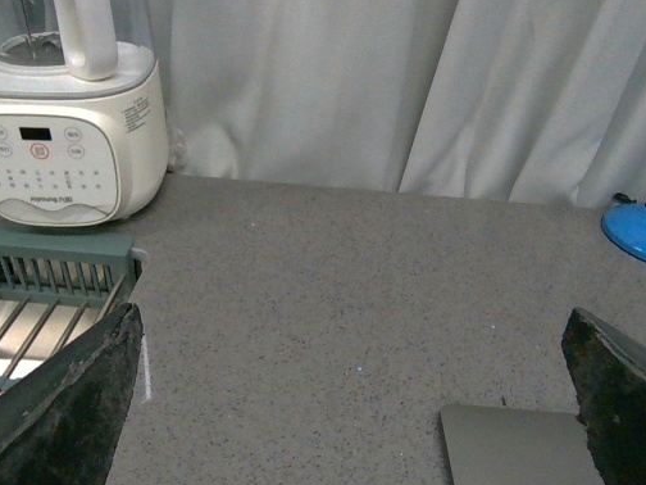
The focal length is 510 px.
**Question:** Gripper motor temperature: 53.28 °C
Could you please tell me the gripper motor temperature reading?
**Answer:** 53.28 °C

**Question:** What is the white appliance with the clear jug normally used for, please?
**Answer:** Blending food and drinks

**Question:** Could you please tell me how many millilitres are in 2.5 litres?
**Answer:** There are 2,500 millilitres in 2.5 litres.

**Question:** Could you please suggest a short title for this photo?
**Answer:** Speckled countertop with kitchen items

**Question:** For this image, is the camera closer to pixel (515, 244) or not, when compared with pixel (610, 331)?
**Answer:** no

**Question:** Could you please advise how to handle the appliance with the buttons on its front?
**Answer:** Keep it upright and avoid pressing its buttons

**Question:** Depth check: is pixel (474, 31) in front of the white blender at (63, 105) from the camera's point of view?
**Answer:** no

